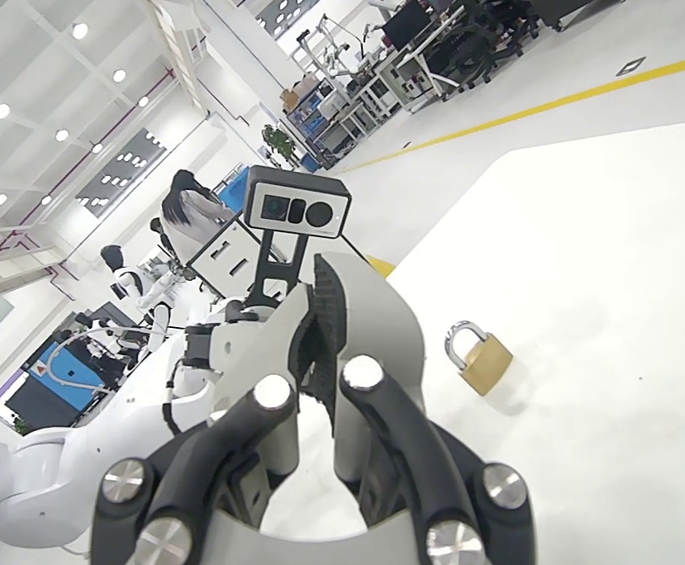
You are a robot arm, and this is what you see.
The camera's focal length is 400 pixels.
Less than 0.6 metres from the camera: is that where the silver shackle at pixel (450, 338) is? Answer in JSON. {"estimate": true}
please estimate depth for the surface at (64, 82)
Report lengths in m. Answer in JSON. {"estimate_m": 4.24}
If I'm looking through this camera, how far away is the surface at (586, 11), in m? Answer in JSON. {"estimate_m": 3.19}
